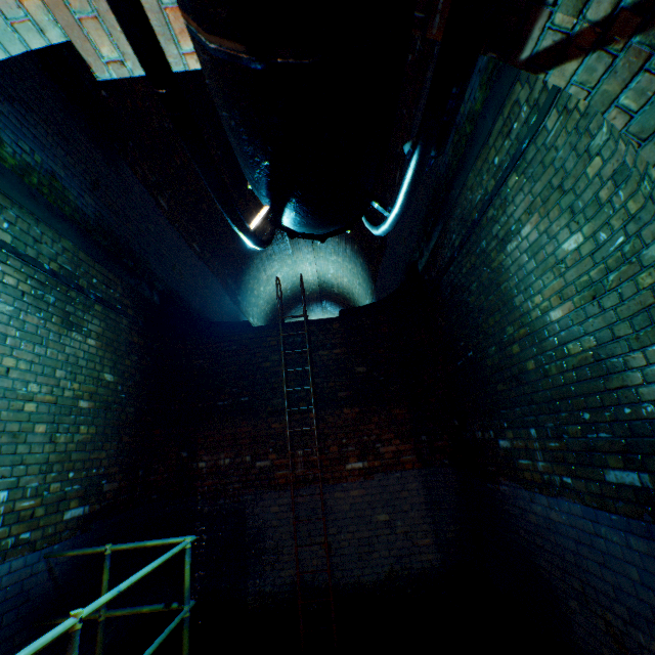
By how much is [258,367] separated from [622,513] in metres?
4.77

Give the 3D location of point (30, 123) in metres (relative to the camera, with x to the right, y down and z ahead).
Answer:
(-3.15, -2.16, 3.47)

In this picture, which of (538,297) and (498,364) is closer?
(538,297)

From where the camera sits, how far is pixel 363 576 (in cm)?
468

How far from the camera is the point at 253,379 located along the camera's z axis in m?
5.63

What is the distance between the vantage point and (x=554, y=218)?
2.36m

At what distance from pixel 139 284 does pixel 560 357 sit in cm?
551

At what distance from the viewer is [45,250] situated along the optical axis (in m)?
3.47

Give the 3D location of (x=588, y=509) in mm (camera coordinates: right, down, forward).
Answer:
(1874, 1302, 2348)

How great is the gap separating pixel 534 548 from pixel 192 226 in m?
8.05

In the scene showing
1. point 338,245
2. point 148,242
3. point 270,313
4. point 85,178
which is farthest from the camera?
point 270,313

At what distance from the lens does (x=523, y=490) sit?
318 centimetres

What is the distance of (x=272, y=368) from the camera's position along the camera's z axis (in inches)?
223

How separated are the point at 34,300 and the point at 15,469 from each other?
1577mm

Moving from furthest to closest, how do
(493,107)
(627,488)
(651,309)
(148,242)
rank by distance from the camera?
(148,242) → (493,107) → (627,488) → (651,309)

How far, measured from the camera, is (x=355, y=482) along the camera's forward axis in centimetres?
506

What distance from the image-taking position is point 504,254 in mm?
3049

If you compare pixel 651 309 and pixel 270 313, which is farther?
pixel 270 313

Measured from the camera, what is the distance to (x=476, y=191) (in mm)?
3426

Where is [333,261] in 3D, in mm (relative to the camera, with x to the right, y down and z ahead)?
(226, -2647, 13133)

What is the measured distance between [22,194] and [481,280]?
477 centimetres

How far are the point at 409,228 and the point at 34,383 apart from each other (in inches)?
224

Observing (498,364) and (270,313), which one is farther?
(270,313)
